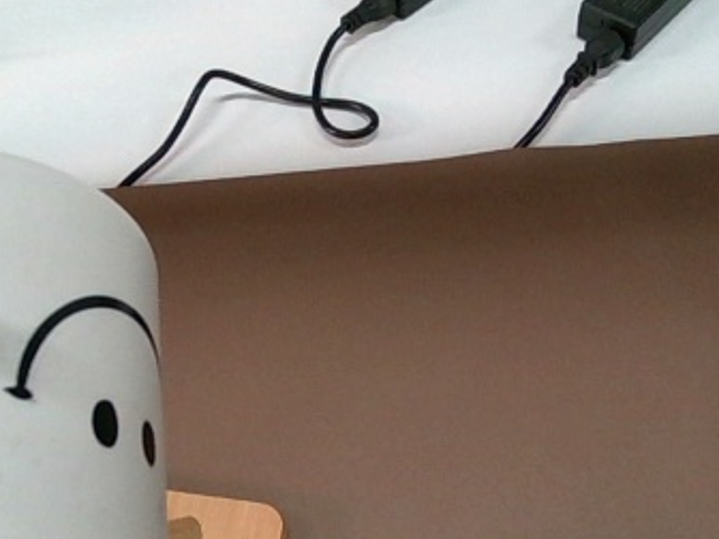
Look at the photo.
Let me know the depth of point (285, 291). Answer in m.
0.484 meters

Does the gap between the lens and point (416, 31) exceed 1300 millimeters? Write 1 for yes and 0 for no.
0

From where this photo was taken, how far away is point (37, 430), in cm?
13.9 centimeters

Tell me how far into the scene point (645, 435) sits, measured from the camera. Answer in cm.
41.6 centimeters

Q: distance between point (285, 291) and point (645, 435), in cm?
21.0 centimeters

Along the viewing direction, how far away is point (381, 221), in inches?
20.0 inches

